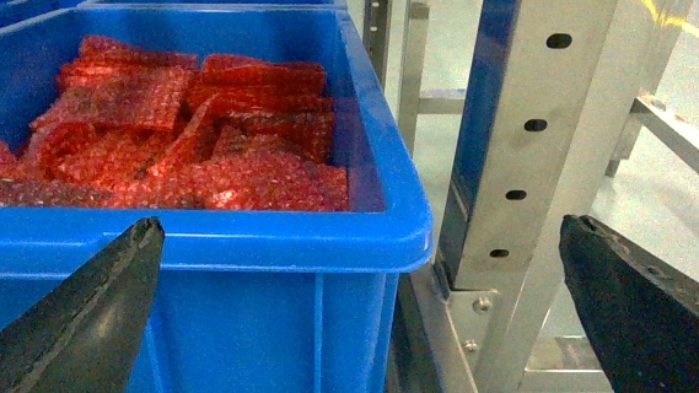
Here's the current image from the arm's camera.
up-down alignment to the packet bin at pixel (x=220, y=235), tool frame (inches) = down 1.9
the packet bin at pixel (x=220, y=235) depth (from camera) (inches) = 6.7
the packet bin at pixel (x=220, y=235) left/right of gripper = left
